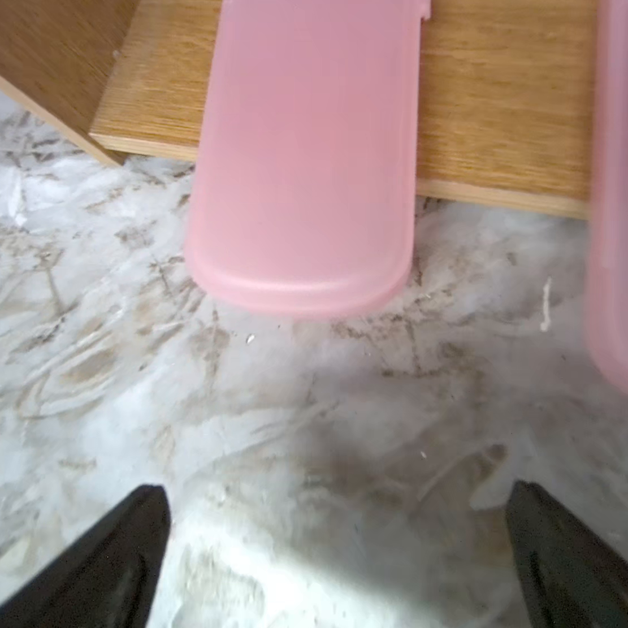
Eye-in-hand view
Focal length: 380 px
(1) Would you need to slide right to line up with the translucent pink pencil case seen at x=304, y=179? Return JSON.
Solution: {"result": false}
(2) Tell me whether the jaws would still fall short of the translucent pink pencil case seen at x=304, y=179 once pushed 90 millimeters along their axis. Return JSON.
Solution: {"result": false}
